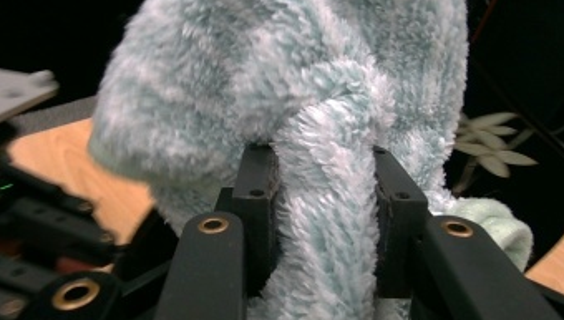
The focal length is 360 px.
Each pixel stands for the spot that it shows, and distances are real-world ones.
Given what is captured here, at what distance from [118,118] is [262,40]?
39mm

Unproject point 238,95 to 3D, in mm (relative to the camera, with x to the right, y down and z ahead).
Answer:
(-11, -16, 89)

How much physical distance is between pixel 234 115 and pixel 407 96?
0.048 metres

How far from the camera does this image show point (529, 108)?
148.0cm

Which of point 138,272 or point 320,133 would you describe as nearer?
point 320,133

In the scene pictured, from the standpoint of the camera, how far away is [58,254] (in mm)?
182

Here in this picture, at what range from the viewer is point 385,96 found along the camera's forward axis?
0.095 m

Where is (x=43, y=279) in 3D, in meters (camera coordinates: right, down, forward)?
(-0.103, 0.052, 0.156)

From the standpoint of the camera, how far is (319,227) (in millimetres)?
81

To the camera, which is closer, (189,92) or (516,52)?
(189,92)

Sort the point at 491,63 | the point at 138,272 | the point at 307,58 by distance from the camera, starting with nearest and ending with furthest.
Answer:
the point at 307,58 → the point at 138,272 → the point at 491,63

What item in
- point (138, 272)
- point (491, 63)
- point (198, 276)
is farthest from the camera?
point (491, 63)

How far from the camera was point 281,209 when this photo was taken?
0.085 meters

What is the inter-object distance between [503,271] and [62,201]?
19.5cm

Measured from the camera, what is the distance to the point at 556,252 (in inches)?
15.16

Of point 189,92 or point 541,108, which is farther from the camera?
point 541,108

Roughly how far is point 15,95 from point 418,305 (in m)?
0.168

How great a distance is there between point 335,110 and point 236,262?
4.5 centimetres

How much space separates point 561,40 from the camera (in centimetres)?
130.9

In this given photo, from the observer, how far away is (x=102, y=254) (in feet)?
0.604

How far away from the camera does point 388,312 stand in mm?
86

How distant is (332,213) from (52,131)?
0.438 meters

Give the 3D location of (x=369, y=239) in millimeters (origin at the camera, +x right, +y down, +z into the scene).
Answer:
(20, 18, 81)
